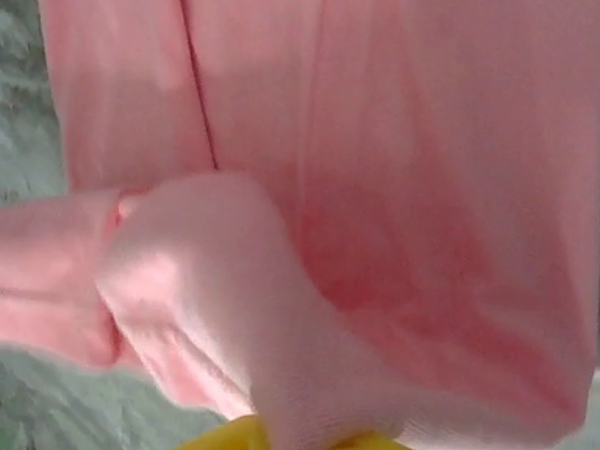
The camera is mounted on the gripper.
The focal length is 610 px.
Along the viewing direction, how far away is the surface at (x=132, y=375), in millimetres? approx. 314 mm
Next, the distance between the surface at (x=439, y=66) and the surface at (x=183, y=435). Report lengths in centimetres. approx. 22.1 cm
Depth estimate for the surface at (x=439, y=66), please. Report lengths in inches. approx. 6.6 in
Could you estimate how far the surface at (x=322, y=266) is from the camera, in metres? approx. 0.210 m
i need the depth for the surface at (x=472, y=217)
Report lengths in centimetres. approx. 17.2 cm
